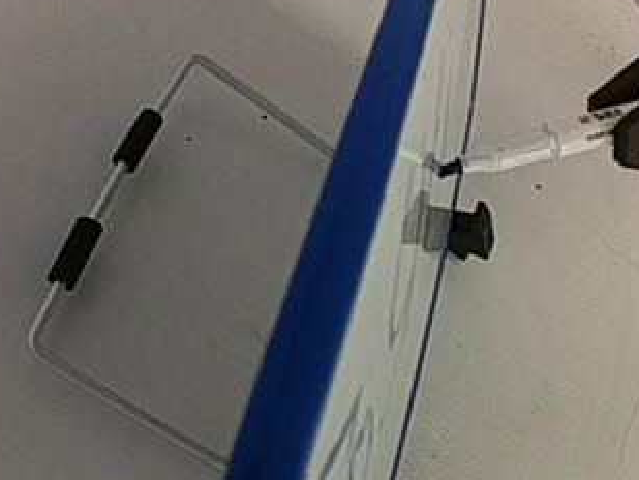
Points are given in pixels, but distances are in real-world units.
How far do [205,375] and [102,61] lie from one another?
15.0cm

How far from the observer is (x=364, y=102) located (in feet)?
0.243

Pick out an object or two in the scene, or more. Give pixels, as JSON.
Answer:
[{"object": "wire stand", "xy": [73, 253]}]

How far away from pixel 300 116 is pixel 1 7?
154 millimetres

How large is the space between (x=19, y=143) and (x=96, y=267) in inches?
2.45

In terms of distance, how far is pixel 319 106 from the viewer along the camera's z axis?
0.354 m

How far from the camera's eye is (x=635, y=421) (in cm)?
37.7

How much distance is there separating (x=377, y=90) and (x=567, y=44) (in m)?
0.509

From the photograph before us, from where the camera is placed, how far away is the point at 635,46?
0.599m

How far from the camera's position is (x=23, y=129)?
0.886 ft

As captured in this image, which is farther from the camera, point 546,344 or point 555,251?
point 555,251

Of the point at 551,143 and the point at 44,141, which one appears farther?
the point at 44,141

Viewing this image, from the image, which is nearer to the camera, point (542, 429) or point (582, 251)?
point (542, 429)

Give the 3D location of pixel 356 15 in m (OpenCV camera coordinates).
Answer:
(0.023, -0.133, 0.404)

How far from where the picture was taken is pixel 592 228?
43.1 centimetres

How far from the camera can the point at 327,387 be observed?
0.185 ft

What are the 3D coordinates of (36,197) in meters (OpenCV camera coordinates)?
(-0.110, -0.018, 0.260)

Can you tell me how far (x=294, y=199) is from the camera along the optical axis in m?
0.321
